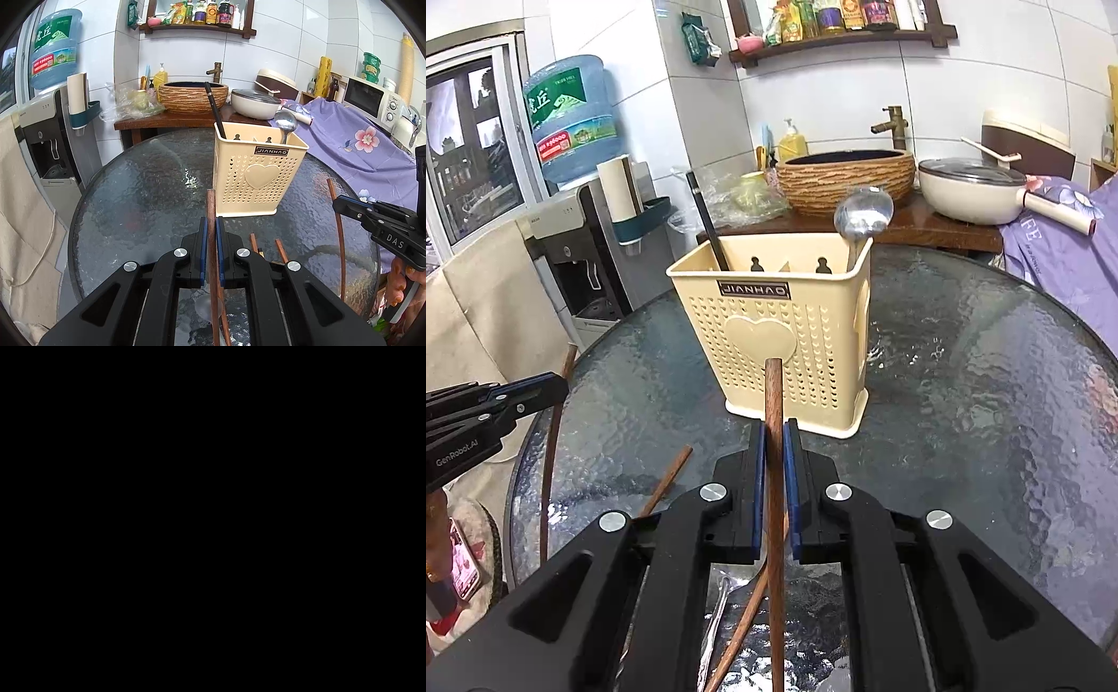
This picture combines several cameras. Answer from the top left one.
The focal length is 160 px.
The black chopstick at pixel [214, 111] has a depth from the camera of 0.235m.
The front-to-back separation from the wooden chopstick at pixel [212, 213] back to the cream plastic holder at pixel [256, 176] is 0.115m.
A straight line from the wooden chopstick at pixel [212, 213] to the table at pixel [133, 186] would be 0.279m long.
